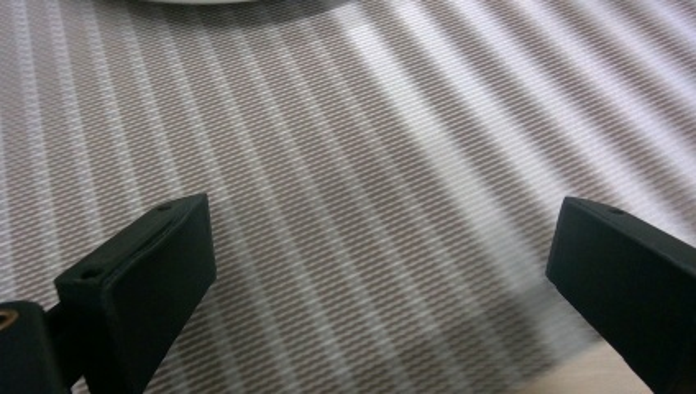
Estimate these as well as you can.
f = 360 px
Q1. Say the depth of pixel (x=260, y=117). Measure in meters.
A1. 0.124 m

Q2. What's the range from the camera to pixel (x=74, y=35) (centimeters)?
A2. 14.3 cm

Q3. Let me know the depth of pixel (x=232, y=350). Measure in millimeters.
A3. 94 mm

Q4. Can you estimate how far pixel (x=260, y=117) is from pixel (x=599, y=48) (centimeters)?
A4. 13.0 cm

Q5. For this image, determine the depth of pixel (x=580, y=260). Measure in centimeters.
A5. 7.8 cm

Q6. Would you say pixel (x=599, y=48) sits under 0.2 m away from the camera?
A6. yep

